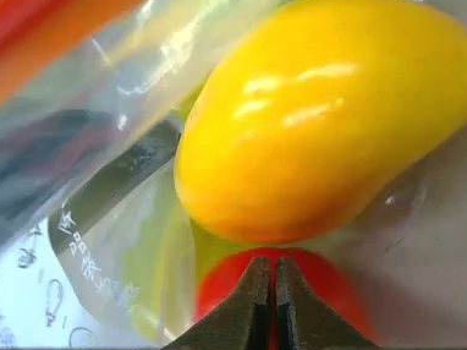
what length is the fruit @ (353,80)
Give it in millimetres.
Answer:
95 millimetres
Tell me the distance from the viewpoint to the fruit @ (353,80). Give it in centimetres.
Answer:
11.6 centimetres
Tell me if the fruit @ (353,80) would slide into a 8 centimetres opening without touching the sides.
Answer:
yes
